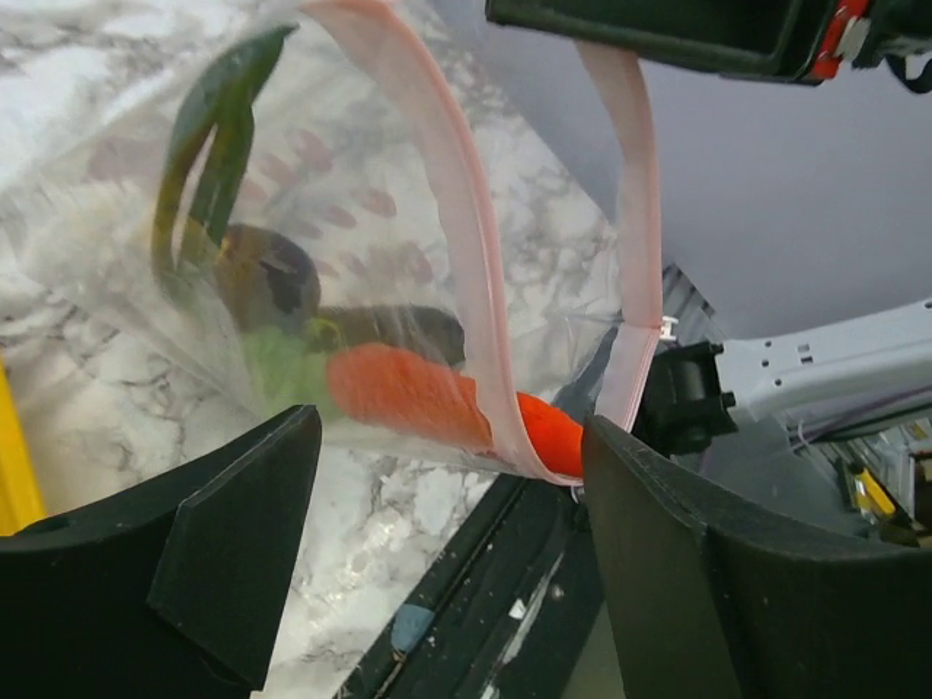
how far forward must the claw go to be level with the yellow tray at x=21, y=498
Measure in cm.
4.1 centimetres.
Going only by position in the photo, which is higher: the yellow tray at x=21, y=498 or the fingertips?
The fingertips.
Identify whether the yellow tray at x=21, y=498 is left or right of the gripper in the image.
Left.
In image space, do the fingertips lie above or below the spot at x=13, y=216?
Below.
